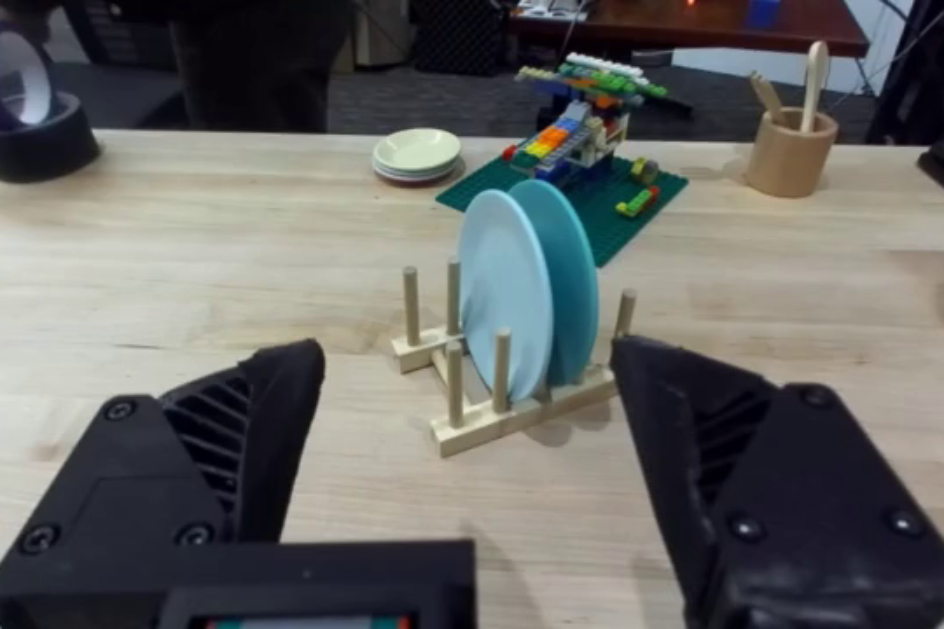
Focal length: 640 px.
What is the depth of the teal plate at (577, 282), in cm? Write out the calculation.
Real span ≈ 10.0 cm
Edge pixels: (541, 181), (581, 372)
Span in pixels = sqrt((581 - 541)^2 + (372 - 181)^2) = 195 px
Distance = focal length * real span / span in pixels = 640 * 10.0 / 195 = 32.8 cm
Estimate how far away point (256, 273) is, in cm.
47.2
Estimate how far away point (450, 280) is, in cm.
36.7
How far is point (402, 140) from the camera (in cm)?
60.0
